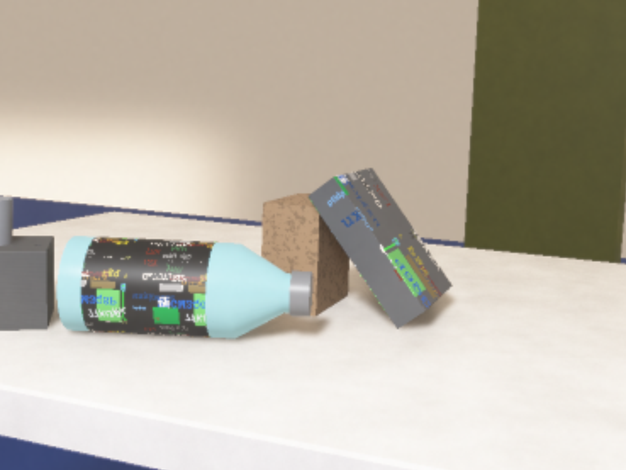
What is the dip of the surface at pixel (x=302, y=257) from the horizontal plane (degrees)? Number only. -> 90
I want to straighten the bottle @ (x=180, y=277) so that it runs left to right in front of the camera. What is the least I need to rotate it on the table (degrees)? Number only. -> 4
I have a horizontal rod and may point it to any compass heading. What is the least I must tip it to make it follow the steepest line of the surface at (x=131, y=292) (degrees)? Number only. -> 86
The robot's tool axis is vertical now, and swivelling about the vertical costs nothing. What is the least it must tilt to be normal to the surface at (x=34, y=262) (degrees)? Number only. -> 90
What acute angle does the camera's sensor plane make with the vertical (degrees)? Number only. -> 9
